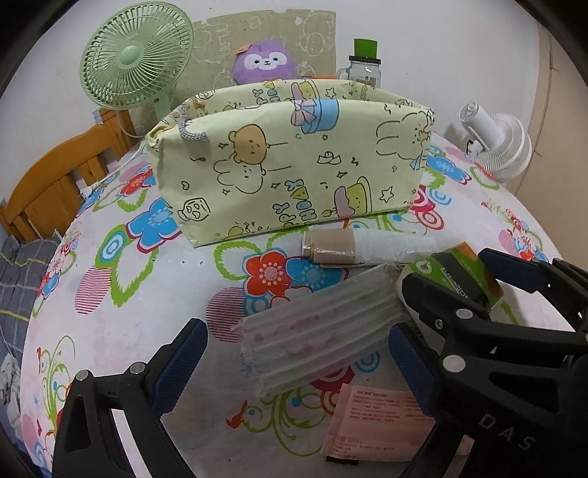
Let me know how far beyond the pink sachet at (379, 423) the surface at (126, 248) sits along the viewing direction. I need it in cm. Just the number. Answer: 9.6
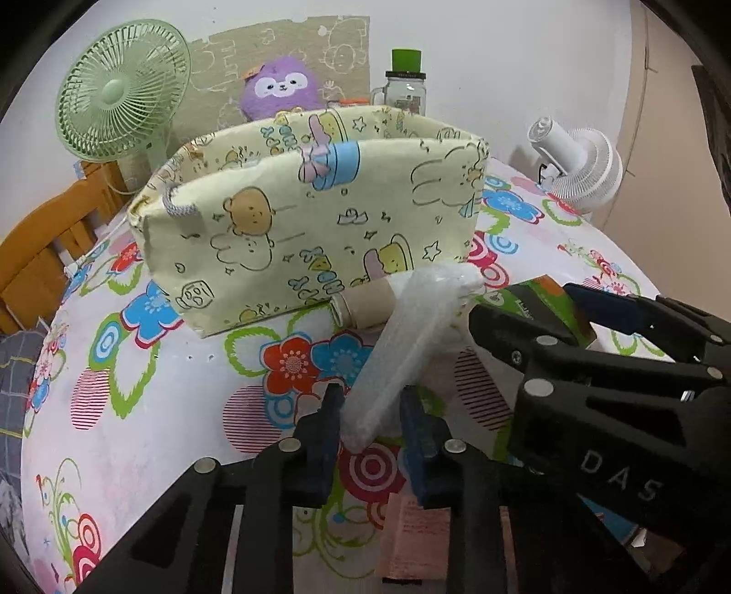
Let me know how far beyond the yellow cartoon-print fabric basket at (311, 220) the cardboard core at (361, 304) sits along the viewing direction. I need it in cm. Just the number. Answer: 3.0
